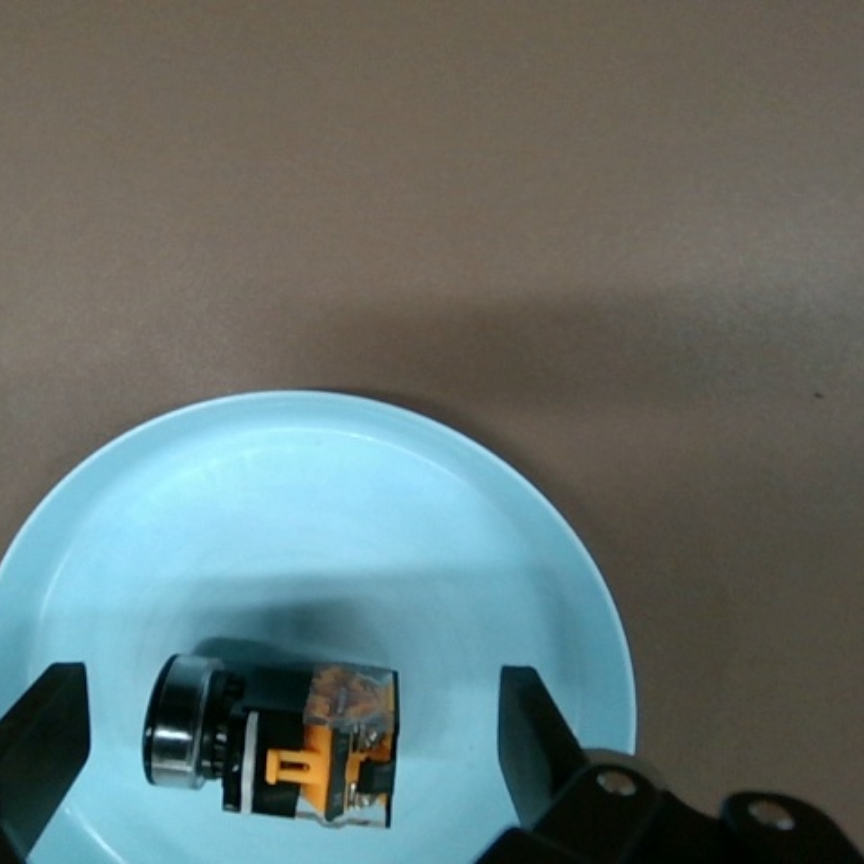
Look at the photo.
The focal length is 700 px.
How far away does the orange switch at column 278, row 744 sit from the point where this was shot in centimetres?
Roughly 17.9 cm
how far ahead along the gripper direction is the light blue plate at column 296, row 486
In centimetres, please.
Roughly 3.8 cm
Where is the orange switch at column 278, row 744 left-right relative to the gripper fingers, and how far in centimetres?
0.5 cm to the left
wrist camera: gripper needs up or down to point at the light blue plate at column 296, row 486?
Up
